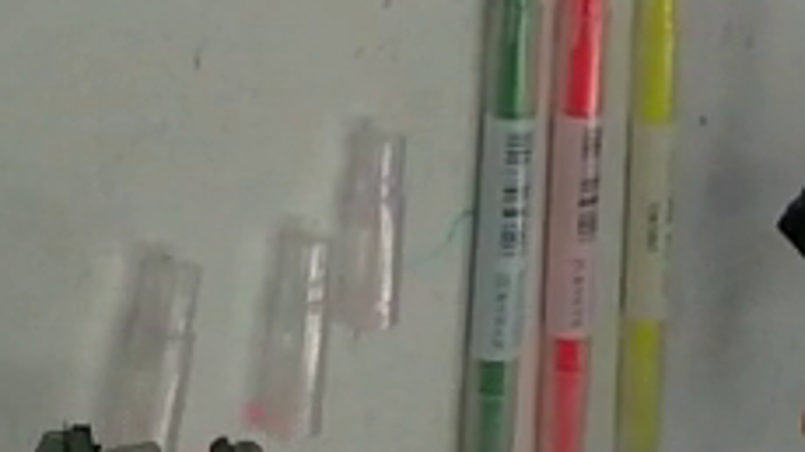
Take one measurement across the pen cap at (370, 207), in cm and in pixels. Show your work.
True size ~ 3.6 cm
Opposite edges: (363, 331), (376, 128)
Size in pixels = sqrt((376 - 363)**2 + (331 - 128)**2) = 203 px
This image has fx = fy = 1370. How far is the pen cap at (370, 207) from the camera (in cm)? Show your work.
Distance from the camera = focal length * true size / size in pixels = 1370 * 3.6 / 203 = 24.3 cm
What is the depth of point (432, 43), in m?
0.23
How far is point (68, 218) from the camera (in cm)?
18.3
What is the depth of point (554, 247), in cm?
27.8
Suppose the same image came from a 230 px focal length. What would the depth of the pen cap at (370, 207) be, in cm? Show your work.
Distance from the camera = focal length * true size / size in pixels = 230 * 3.6 / 203 = 4.1 cm
